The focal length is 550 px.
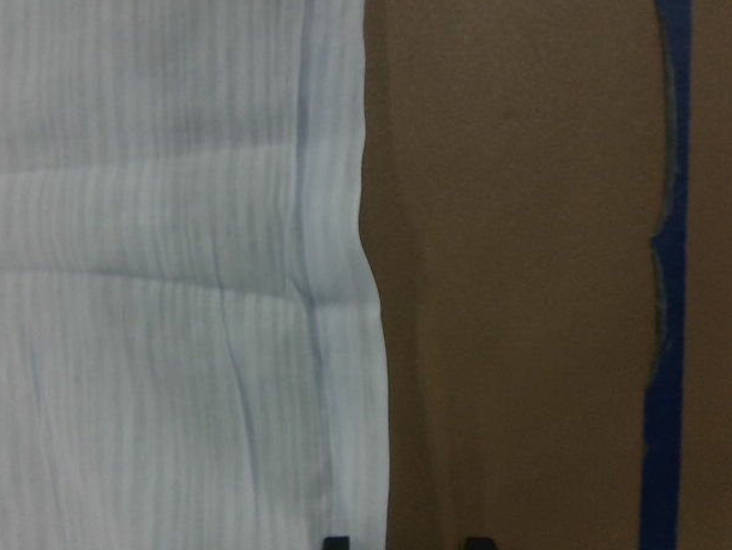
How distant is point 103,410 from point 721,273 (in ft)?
0.575

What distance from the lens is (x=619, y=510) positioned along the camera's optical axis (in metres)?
0.151

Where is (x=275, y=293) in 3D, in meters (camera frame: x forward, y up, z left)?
(0.155, -0.005, 0.025)

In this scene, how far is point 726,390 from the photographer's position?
14.9 centimetres

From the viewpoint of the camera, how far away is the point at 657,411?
0.150 metres

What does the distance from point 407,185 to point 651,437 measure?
3.72 inches

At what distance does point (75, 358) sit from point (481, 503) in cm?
12.3

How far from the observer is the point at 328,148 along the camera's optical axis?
151 millimetres

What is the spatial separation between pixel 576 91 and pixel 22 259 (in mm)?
164

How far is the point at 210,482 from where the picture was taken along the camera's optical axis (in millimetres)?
158

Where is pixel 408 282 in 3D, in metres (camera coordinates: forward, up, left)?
(0.154, -0.002, -0.012)

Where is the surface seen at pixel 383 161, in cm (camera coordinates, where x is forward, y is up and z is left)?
(15.4, 3.2, -0.5)

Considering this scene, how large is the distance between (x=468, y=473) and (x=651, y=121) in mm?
107

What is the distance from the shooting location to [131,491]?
0.524 ft

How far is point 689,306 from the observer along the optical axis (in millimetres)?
149

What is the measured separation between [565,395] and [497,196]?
0.057m

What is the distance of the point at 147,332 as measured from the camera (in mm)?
158

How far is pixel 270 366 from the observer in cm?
15.6
